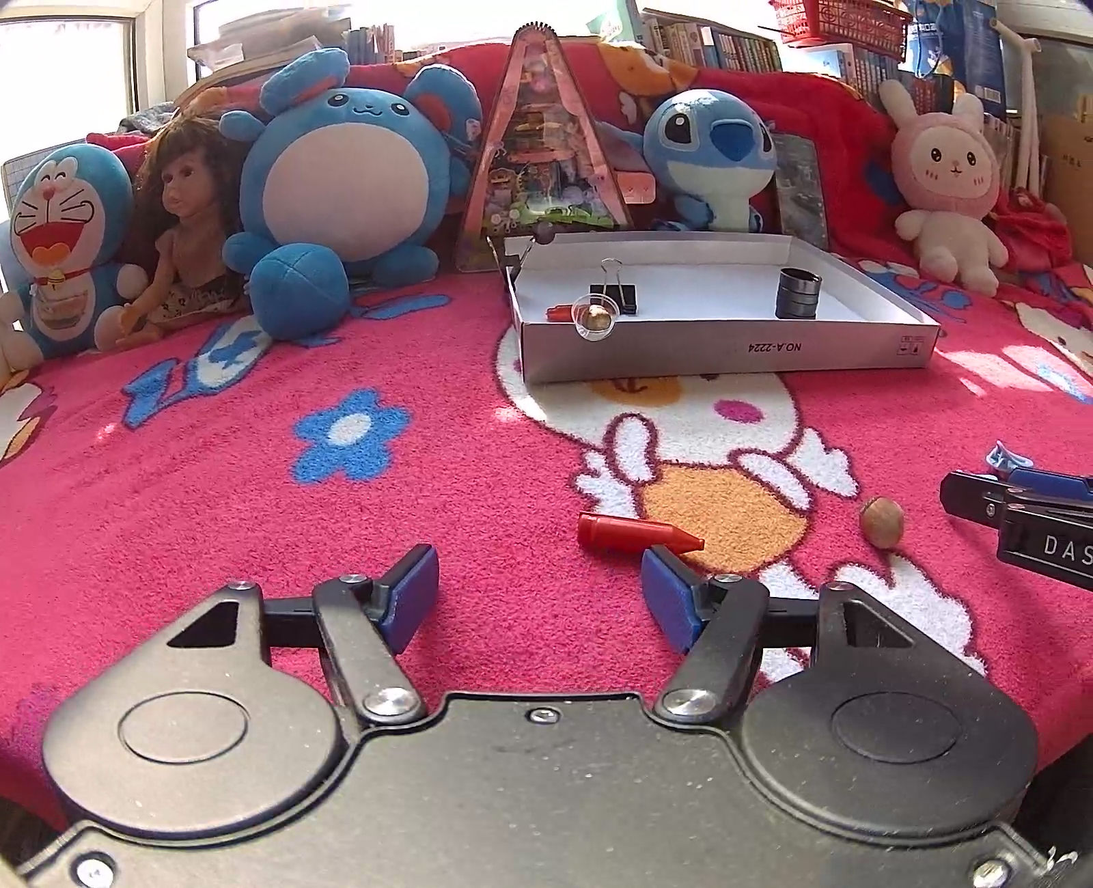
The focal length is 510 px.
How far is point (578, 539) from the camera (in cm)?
17.9
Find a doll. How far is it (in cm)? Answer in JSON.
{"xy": [185, 231], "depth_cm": 38.5}
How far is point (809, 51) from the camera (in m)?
0.511
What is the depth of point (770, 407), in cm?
25.4
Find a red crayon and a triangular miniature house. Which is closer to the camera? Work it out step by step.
Red crayon: pixel (632, 533), depth: about 17.1 cm
Triangular miniature house: pixel (547, 149), depth: about 43.3 cm
Compare the depths: 17.1 < 43.3
Closer to the camera: red crayon
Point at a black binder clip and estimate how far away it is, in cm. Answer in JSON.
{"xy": [619, 294], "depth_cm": 35.4}
